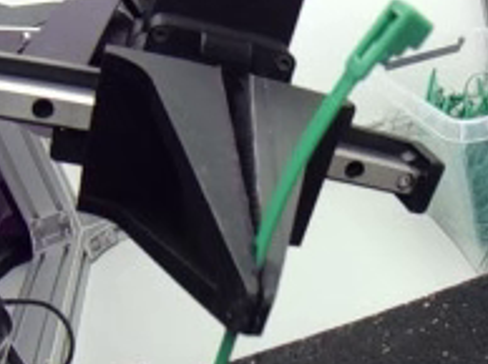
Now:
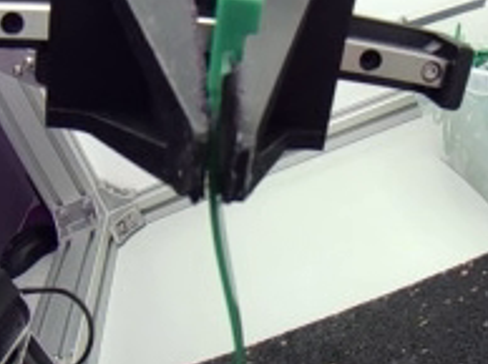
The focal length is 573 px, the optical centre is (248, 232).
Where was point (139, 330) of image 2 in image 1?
[110, 345]
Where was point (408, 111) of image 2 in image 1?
hidden
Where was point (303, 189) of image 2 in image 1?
hidden
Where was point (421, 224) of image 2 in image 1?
[386, 257]
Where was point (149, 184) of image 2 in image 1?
hidden
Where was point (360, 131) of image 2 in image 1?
hidden
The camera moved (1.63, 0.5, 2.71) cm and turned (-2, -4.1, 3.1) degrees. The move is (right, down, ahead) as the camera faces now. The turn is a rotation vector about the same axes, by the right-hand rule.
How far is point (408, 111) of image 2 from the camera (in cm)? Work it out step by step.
Same point in image 1: hidden, so can't triangulate
Depth by eye ≈ 77.1 cm
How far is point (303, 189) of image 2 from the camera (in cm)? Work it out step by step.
Same point in image 1: hidden, so can't triangulate
Depth by eye ≈ 72.2 cm
